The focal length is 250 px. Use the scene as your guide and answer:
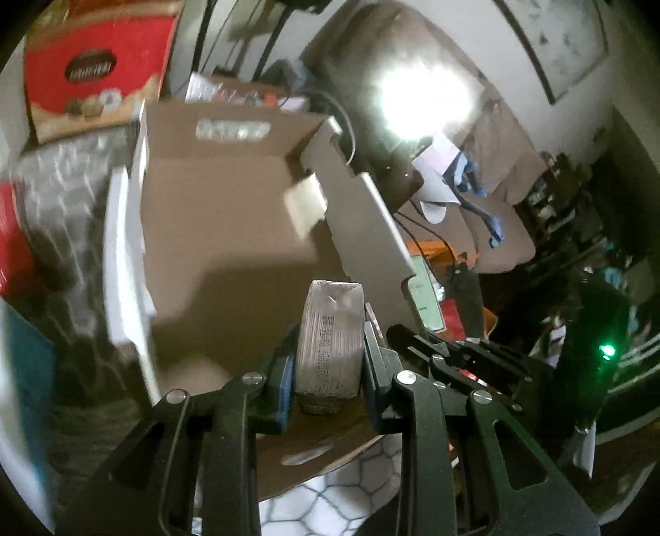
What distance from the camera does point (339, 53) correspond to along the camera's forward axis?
0.671 m

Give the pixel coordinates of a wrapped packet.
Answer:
[330,330]

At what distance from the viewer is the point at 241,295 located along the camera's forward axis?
0.561 ft

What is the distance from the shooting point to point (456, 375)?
0.127 metres

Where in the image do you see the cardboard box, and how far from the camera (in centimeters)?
[231, 230], 18.8 centimeters

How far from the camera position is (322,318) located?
0.101 m

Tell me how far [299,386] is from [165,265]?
12.9 cm

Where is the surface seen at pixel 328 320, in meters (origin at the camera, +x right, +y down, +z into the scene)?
(0.000, 0.022, 0.100)

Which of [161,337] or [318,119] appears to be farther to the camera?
[318,119]

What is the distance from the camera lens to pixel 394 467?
0.160 metres

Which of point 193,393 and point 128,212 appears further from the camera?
point 193,393

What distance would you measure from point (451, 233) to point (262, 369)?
0.850 m

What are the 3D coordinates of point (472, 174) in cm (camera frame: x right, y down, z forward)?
(68.1, -43.4, 101.2)

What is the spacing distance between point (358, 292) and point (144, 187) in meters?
0.185

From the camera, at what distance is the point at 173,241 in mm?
159

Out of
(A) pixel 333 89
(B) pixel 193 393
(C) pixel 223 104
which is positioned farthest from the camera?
(A) pixel 333 89

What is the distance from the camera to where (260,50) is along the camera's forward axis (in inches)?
26.59

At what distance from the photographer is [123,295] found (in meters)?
0.081

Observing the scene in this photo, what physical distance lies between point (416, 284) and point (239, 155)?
295 mm
